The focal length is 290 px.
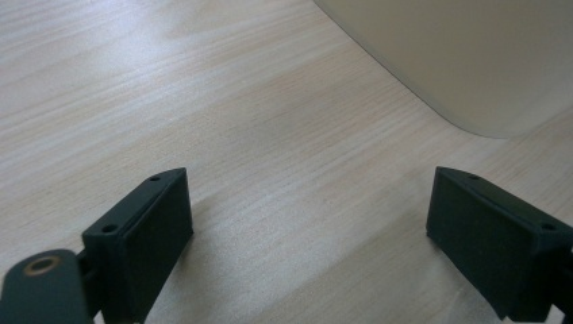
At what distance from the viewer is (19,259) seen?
9.6 cm

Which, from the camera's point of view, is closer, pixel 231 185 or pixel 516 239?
pixel 516 239

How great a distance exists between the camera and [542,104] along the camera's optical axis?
0.325 feet

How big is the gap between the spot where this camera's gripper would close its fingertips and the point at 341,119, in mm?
31

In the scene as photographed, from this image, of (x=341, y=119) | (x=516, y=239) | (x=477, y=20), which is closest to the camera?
(x=516, y=239)

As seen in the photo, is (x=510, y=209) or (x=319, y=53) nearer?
(x=510, y=209)

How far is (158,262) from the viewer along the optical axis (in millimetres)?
69

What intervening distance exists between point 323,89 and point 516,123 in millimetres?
75

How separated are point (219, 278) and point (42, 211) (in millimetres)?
69

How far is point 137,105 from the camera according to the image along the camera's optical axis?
0.126 m

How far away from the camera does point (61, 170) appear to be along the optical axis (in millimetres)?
111

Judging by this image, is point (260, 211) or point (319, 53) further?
point (319, 53)

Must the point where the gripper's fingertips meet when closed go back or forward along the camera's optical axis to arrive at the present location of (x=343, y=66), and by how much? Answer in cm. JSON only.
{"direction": "forward", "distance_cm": 2.5}

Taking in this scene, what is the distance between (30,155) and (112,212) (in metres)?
0.083

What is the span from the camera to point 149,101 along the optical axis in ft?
0.418

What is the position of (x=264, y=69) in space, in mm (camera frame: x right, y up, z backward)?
(-10, 43, -137)

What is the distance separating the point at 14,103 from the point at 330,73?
0.459 ft

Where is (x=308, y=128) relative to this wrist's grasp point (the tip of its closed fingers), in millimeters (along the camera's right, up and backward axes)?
(0, 21, -8)

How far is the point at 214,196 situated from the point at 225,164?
14mm

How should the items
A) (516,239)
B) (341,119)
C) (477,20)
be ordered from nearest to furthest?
(516,239) → (477,20) → (341,119)

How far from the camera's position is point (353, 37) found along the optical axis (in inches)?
5.73

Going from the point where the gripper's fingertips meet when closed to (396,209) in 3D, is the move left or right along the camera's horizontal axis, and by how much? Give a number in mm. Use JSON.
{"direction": "right", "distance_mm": 30}

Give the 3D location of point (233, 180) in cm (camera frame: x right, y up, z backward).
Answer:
(-2.0, -0.7, -11.0)

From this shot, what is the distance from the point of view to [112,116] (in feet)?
0.405

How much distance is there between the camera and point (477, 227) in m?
0.071

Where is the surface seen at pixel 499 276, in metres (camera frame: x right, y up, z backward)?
(0.048, -0.026, -0.066)

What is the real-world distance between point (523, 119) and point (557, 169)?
0.027 m
